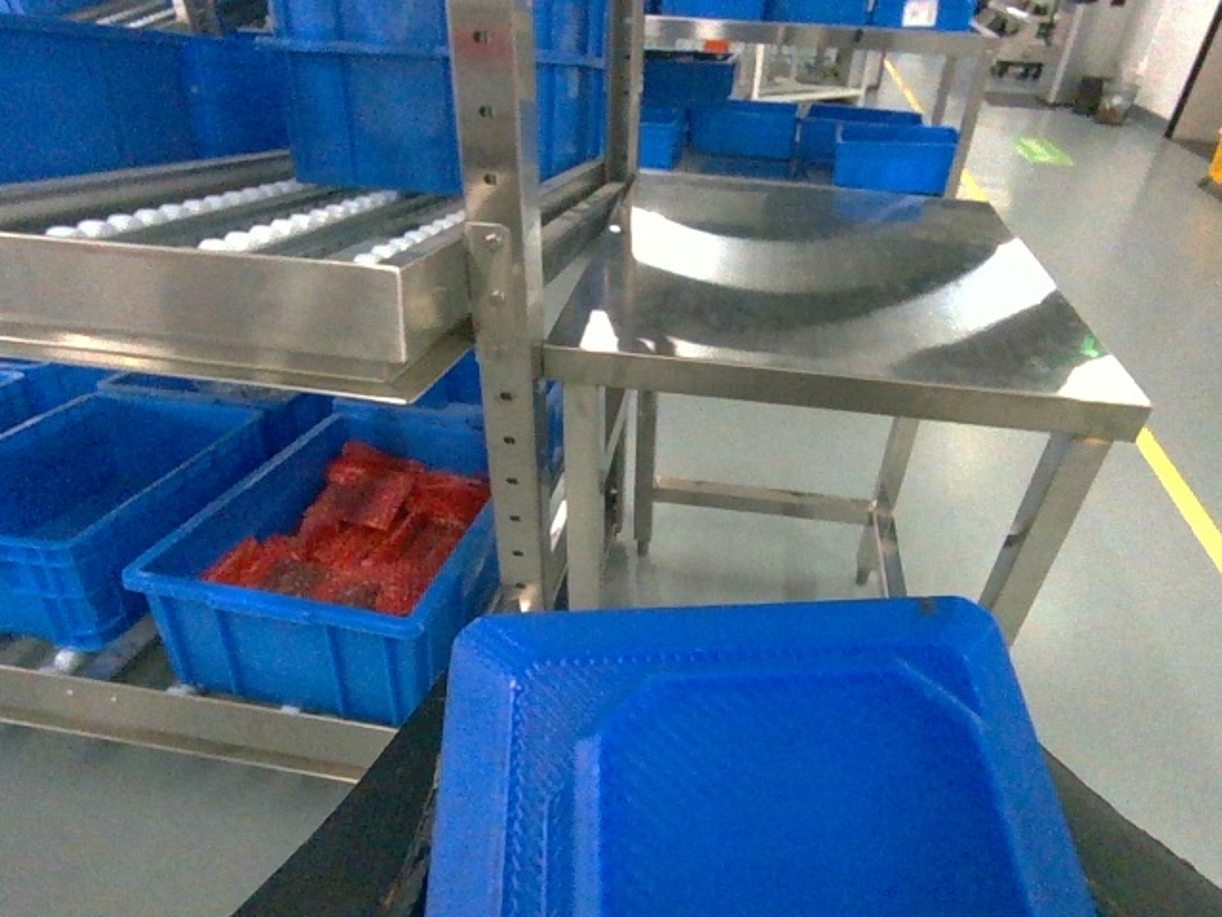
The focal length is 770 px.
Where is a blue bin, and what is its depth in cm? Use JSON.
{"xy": [833, 755], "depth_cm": 6.2}
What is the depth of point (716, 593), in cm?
157.7
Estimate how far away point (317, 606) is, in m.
0.809
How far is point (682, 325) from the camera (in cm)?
77.1
